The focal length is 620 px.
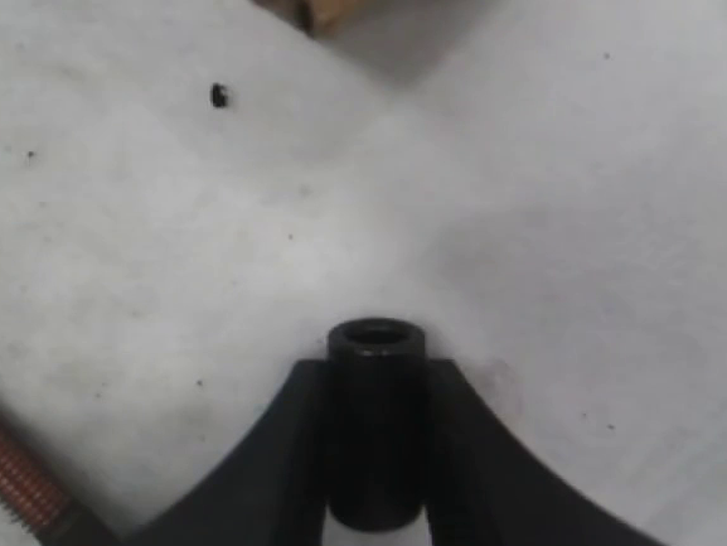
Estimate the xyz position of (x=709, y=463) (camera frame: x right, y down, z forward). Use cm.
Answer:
(7.3, 4.0, 13.3)

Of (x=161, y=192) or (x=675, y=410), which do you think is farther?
(x=675, y=410)

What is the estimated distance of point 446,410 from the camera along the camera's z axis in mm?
97

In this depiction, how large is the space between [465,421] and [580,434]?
0.05 m

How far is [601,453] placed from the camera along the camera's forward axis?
13.0cm

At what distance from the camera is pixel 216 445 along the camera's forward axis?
0.12 m

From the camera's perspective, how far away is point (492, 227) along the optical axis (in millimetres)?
114

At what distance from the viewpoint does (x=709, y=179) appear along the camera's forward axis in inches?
4.51

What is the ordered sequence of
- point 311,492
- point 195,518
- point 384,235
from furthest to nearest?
point 384,235
point 311,492
point 195,518

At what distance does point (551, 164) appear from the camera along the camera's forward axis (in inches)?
4.39

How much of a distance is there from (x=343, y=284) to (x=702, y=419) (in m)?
0.08

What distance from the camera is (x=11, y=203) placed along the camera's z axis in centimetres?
10.7

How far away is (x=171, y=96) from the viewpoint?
0.10 meters

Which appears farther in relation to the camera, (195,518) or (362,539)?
(362,539)

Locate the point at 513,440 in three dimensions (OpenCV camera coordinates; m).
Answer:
(0.021, 0.024, 0.089)

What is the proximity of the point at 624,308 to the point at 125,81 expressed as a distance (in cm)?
10.0

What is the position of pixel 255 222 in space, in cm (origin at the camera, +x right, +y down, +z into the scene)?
(-1.9, -0.9, 11.1)

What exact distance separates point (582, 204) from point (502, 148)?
19 mm

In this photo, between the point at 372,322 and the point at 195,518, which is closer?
the point at 195,518

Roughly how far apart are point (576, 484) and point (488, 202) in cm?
6.4

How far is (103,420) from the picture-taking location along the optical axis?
12.0cm

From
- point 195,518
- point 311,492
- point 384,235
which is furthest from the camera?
point 384,235

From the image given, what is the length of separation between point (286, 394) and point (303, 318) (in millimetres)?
19
